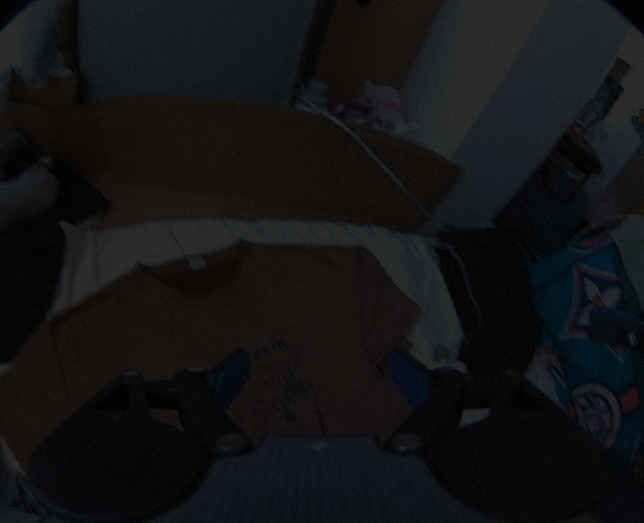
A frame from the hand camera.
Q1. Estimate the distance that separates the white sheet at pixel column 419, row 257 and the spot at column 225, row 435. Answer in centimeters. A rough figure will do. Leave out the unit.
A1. 60

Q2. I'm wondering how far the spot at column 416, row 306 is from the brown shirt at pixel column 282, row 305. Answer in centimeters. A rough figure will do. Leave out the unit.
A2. 25

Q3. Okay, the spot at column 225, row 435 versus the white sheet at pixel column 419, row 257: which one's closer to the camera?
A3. spot at column 225, row 435

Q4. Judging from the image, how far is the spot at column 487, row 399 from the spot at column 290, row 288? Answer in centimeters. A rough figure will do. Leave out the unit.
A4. 42

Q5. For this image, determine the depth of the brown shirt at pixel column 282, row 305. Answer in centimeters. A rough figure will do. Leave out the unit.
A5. 47

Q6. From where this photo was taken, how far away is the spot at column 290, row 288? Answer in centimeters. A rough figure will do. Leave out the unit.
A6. 49

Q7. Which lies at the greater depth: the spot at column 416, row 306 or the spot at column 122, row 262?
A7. spot at column 416, row 306

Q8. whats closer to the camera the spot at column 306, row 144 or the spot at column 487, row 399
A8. spot at column 487, row 399

